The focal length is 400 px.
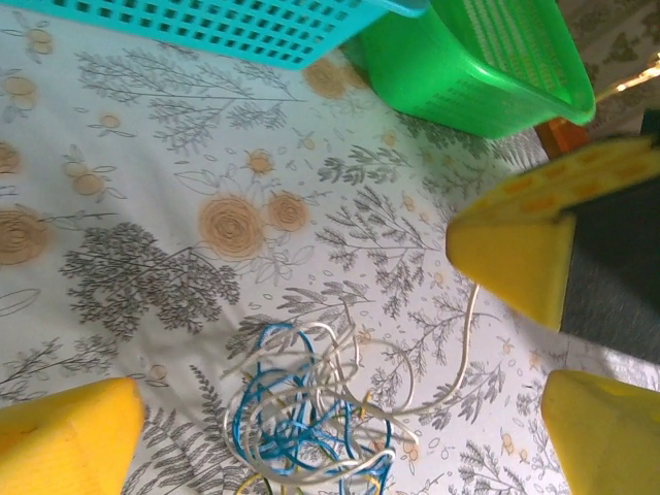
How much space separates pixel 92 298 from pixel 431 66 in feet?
0.911

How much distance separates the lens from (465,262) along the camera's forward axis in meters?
0.129

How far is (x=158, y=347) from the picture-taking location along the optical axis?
0.196 m

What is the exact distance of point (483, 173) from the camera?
1.403 feet

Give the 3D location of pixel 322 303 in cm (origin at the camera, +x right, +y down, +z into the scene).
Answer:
(-0.7, 3.5, 25.7)

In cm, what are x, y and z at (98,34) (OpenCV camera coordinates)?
(-14.1, -12.8, 23.8)

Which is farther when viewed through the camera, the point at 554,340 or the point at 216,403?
the point at 554,340

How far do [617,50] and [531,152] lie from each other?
0.920 feet

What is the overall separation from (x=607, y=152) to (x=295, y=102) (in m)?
0.234

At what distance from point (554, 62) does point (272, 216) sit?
0.385m

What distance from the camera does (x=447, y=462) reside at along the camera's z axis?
0.870 ft

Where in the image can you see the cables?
[279,423]

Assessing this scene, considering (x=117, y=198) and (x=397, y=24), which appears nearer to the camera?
(x=117, y=198)

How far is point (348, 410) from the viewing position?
0.762 ft

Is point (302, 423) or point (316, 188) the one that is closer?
point (302, 423)

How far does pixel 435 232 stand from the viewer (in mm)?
346

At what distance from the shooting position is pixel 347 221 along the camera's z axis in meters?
0.295

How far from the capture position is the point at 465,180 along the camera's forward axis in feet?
1.319
